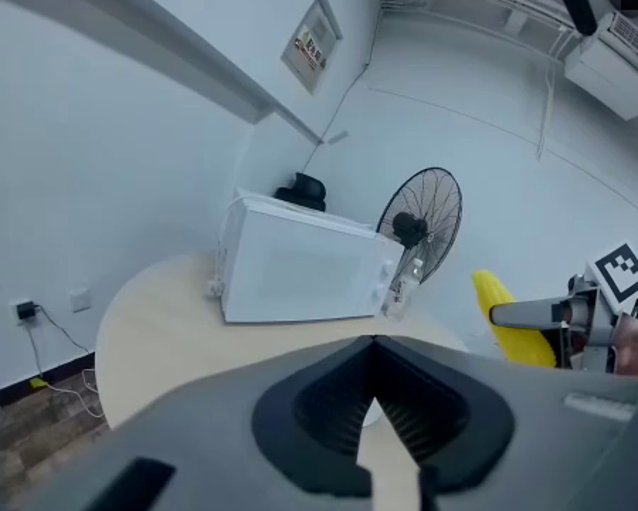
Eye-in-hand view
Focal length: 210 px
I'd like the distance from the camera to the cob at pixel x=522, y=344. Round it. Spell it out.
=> seven inches
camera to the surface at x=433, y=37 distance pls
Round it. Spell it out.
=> forty-eight inches
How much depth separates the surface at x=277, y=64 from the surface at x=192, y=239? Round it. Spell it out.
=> twelve inches
